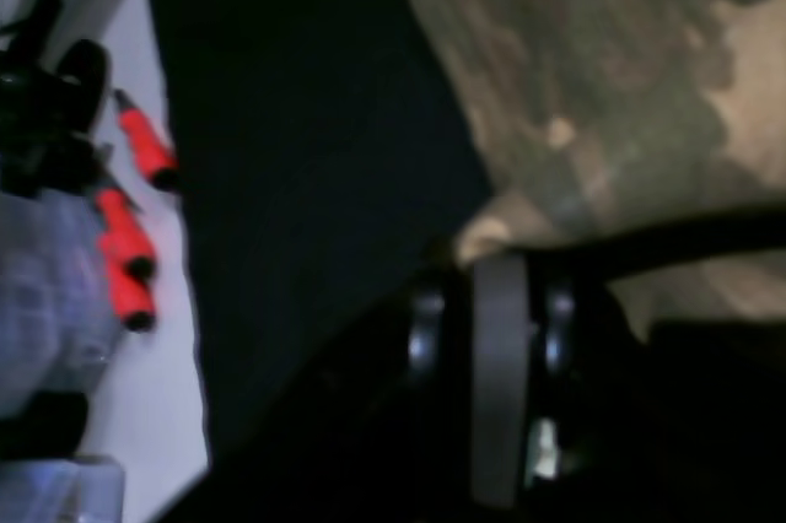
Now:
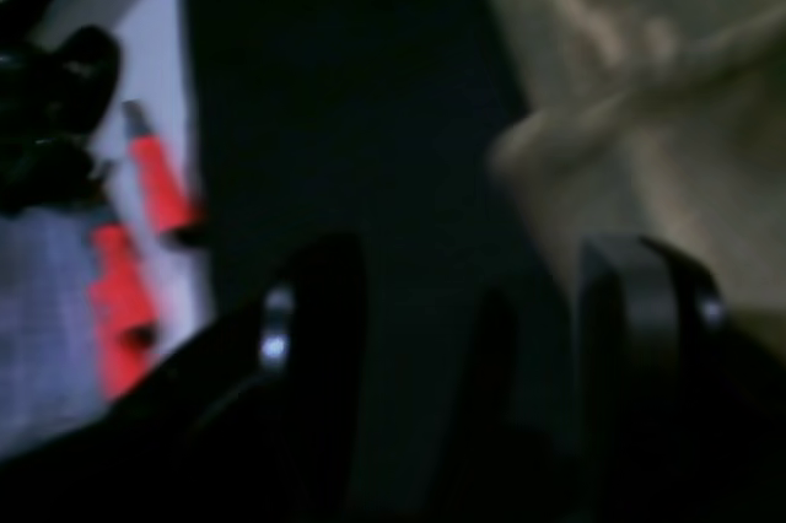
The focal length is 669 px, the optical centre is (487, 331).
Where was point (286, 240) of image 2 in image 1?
[247, 157]
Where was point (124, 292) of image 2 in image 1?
[127, 239]
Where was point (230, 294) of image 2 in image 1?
[207, 225]
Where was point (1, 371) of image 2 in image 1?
[33, 312]
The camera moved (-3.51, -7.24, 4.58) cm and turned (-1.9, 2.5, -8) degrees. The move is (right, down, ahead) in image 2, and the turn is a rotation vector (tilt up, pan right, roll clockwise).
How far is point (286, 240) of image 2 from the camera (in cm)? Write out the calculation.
Match in image 1: (247, 157)
Lens distortion: small
With the camera's turn undone = (247, 157) rotated by (1.9, -2.5, 8) degrees = (240, 95)
Shift in y = 95 - 240 = -145 px
Pixels from centre = 95 - 331 = -236 px
Depth = (focal length * move down - pixels from centre * move ahead) / shift = (669 * (-7.24) - (-236) * 4.58) / (-145) = (-4843.56 - (-1080.88)) / (-145) = -3762.68 / (-145) = 25.9 cm
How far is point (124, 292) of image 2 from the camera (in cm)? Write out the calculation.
Match in image 1: (127, 239)
Lens distortion: small
With the camera's turn undone = (127, 239) rotated by (1.9, -2.5, 8) degrees = (105, 161)
Shift in y = 161 - 292 = -131 px
Pixels from centre = 161 - 331 = -170 px
Depth = (focal length * move down - pixels from centre * move ahead) / shift = (669 * (-7.24) - (-170) * 4.58) / (-131) = (-4843.56 - (-778.6)) / (-131) = -4064.96 / (-131) = 31.0 cm
